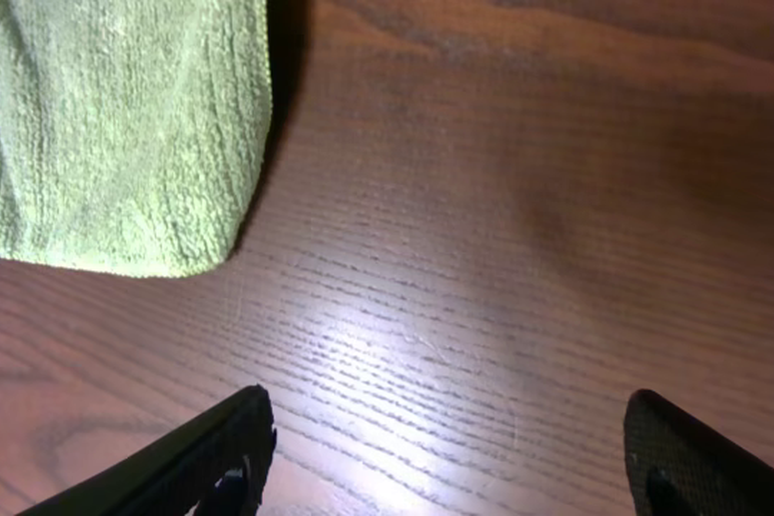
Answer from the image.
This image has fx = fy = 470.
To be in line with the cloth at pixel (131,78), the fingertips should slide 13.5 cm to the left.
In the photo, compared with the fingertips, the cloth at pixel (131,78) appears higher.
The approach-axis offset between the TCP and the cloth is 13.8 cm.
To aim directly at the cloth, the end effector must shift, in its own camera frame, up.
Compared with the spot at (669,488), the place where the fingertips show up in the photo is higher.
